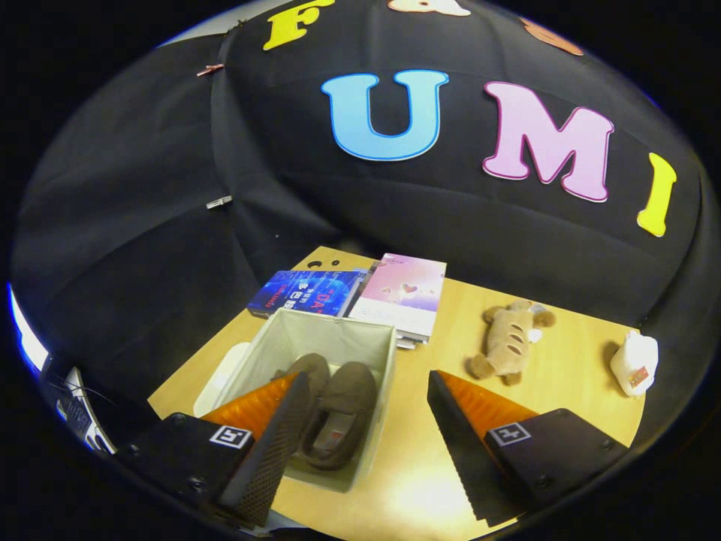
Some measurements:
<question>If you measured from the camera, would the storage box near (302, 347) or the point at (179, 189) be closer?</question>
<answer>the storage box near (302, 347)</answer>
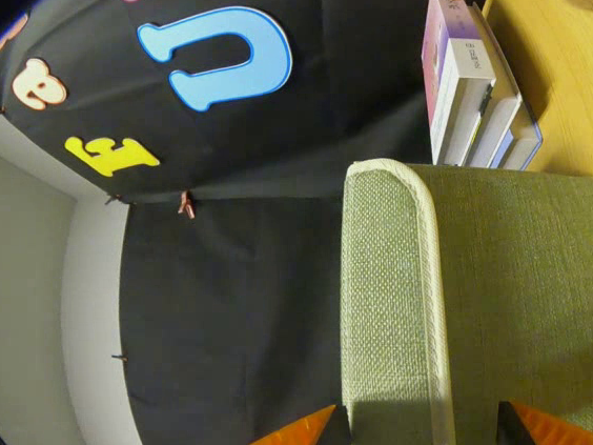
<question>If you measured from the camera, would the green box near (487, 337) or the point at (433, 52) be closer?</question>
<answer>the green box near (487, 337)</answer>
